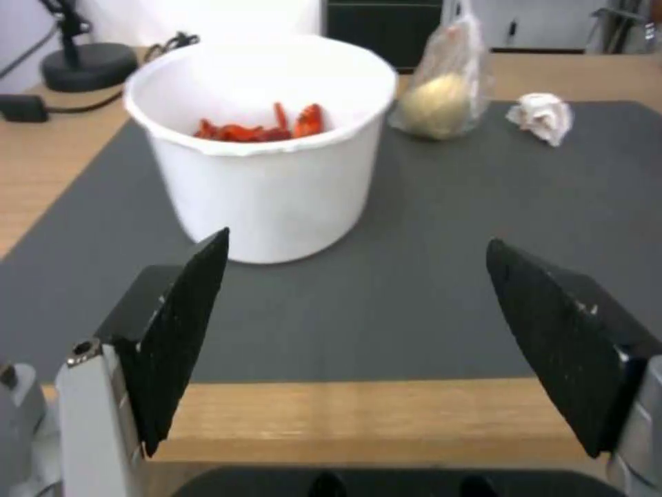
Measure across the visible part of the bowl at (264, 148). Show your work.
Actual size ≈ 20.7 cm
Edge pixels: (256, 38), (274, 262)
Size in pixels = sqrt((274 - 256)^2 + (262 - 38)^2) = 225 px
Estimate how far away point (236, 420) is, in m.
0.192
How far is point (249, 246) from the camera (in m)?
0.250
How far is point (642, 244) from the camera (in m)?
0.304
